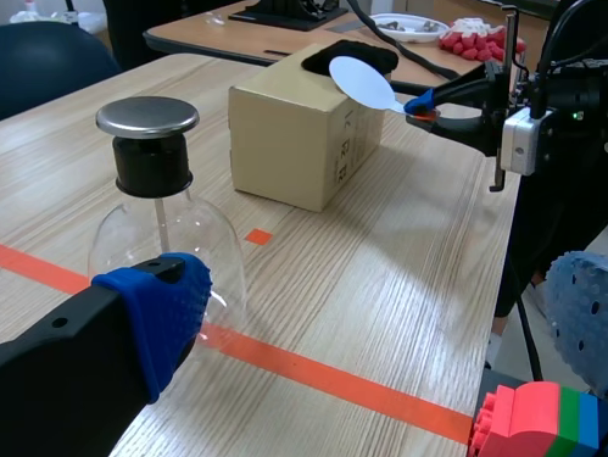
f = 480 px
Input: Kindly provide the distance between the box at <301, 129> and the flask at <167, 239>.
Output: 7.4 in or so.
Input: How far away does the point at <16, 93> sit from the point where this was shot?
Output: Around 26.0 in.
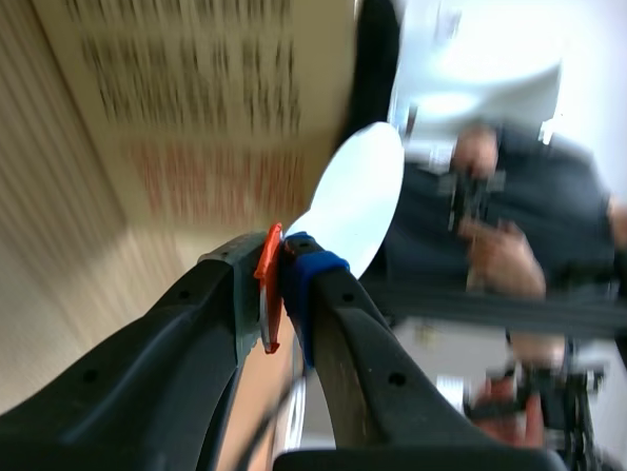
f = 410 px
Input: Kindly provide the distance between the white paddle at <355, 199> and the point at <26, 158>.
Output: 4.4 in or so.
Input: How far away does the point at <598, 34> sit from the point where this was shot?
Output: Around 94.7 in.
